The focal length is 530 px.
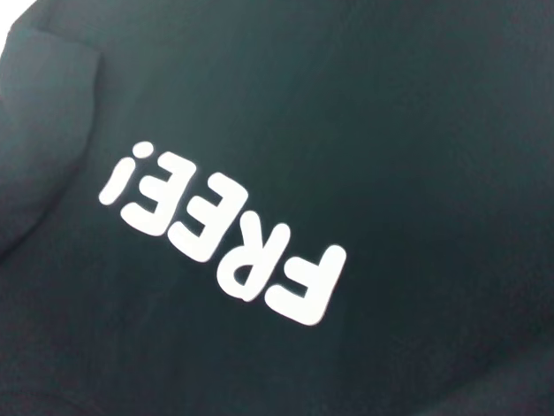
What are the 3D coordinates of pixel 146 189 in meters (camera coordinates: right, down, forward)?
(-0.087, -0.012, 0.358)

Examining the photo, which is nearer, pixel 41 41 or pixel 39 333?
pixel 39 333

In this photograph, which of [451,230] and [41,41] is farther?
[41,41]

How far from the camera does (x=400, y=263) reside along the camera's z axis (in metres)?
0.294

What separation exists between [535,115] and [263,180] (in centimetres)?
16.3

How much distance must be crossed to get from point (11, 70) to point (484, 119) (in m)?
0.360

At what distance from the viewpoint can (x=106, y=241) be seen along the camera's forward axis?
0.351 metres

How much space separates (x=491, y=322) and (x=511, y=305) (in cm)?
1.3

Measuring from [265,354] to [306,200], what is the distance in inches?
3.67

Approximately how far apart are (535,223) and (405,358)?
100 millimetres

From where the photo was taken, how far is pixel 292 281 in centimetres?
30.6

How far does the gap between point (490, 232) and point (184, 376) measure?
185mm

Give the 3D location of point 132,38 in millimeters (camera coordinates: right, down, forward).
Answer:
(-112, -131, 417)

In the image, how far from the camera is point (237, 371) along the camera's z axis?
0.294 metres

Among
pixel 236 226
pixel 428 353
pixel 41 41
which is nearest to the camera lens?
pixel 428 353

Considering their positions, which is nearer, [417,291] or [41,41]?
[417,291]

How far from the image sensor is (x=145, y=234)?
1.133ft

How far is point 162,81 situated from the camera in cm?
39.3

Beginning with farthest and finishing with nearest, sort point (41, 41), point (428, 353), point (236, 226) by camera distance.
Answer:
point (41, 41) → point (236, 226) → point (428, 353)

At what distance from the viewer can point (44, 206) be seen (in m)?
0.374

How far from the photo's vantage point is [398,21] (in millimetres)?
363

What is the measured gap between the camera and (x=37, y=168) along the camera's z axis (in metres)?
0.386

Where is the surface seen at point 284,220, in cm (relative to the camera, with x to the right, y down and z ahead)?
(0.4, 0.8, 32.3)
